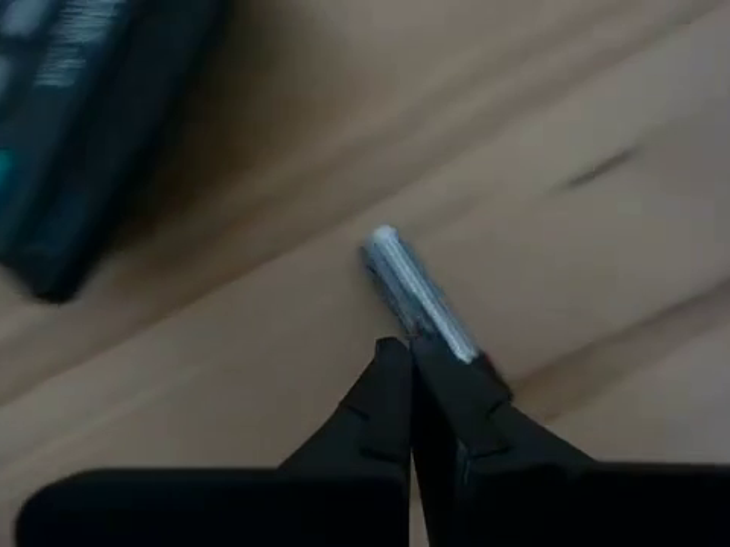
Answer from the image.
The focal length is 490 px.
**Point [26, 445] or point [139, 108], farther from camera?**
point [26, 445]

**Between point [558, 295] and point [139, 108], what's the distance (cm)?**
10.6

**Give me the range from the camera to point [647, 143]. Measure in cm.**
12.7

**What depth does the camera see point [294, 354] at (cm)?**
12.6

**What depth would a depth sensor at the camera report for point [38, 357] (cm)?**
13.2

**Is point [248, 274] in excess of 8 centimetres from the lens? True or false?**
True.

